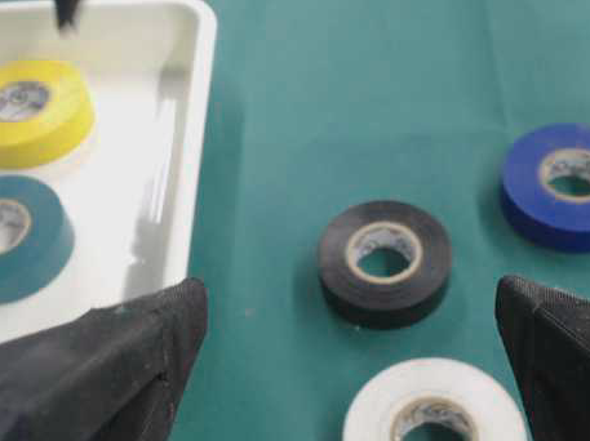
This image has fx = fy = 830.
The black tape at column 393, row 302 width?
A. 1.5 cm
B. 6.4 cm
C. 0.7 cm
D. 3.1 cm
B
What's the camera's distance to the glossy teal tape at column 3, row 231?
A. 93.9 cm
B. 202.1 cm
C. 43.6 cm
C
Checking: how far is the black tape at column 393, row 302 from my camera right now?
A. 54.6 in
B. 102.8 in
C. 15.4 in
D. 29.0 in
C
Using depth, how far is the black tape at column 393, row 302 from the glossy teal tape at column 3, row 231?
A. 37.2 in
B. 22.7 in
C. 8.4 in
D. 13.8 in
C
